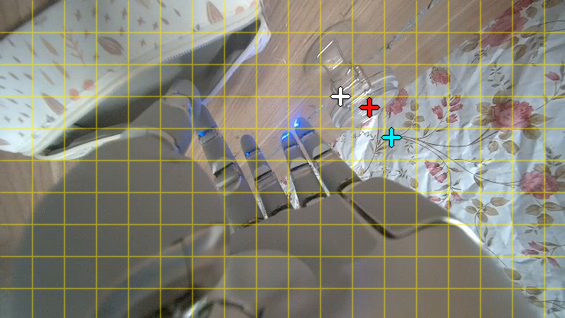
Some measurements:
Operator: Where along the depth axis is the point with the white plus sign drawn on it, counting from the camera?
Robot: Approximately 198 millimeters.
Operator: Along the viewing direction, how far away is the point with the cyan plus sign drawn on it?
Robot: Approximately 536 millimeters.
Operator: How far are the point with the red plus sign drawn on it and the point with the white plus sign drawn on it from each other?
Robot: Approximately 43 millimeters.
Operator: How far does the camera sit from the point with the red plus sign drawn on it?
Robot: Approximately 217 millimeters.
